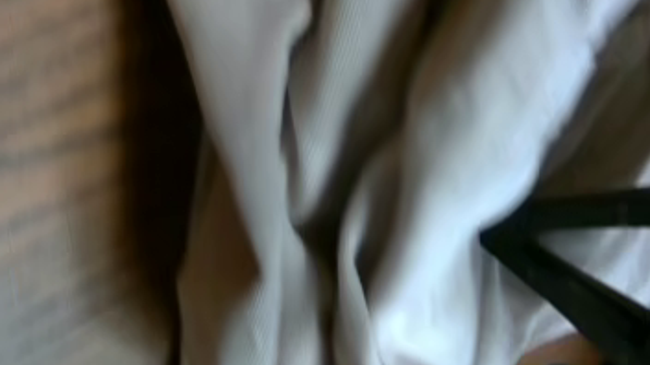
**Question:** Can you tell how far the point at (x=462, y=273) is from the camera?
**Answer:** 21.1 cm

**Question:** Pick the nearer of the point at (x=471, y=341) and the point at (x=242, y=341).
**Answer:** The point at (x=242, y=341)

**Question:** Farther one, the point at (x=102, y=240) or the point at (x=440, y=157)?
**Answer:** The point at (x=440, y=157)

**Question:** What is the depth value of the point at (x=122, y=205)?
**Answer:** 12.6 cm

